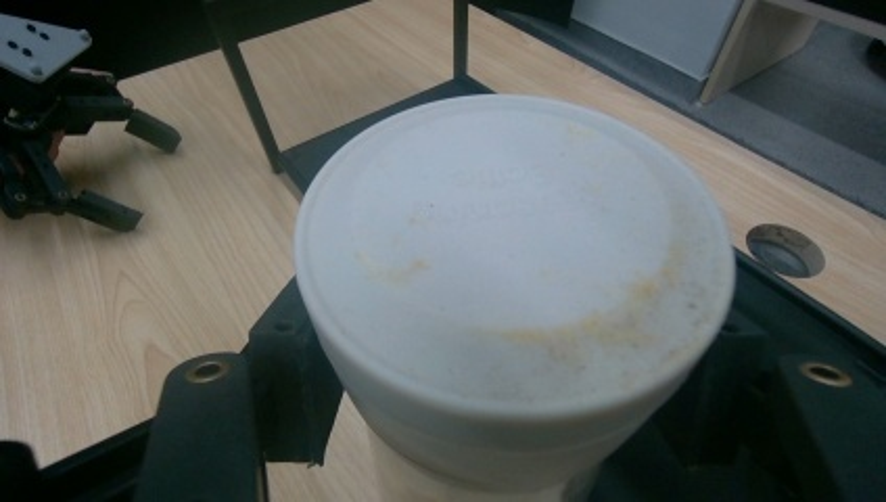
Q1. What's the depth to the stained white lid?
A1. Estimated at 6.4 centimetres.

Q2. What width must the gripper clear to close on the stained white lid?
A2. Close to 6.2 centimetres.

